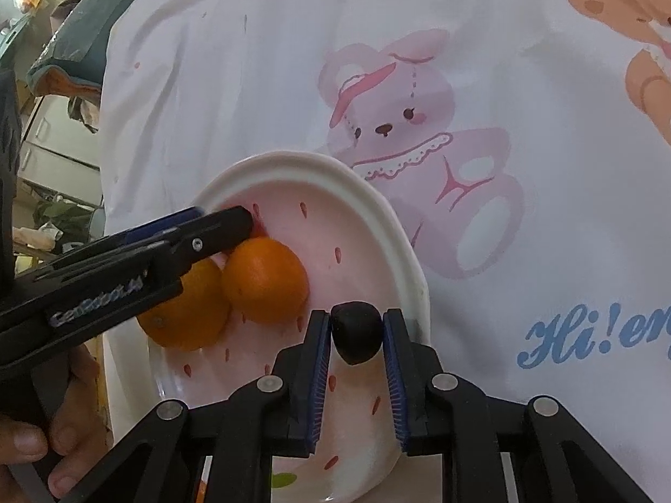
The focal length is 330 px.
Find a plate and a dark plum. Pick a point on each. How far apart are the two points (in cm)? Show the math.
Plate: at (412, 277), depth ≈ 12.3 cm
Dark plum: at (356, 332), depth ≈ 11.7 cm
Offset in the image plane ≈ 2.8 cm
Depth offset = 12.3 - 11.7 = 0.6 cm
Distance = √(offset in the image plane² + depth offset²) = √(2.8² + 0.6²) = 2.9 cm
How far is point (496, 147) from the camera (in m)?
0.128
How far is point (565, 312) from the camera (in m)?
0.100
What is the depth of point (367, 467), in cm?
11.2
